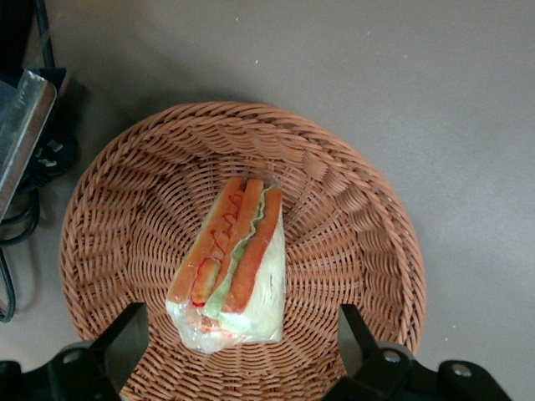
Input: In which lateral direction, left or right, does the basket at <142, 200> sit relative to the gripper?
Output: left
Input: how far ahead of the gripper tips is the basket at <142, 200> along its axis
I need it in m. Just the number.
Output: 0.138
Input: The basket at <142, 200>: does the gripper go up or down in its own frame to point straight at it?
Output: up
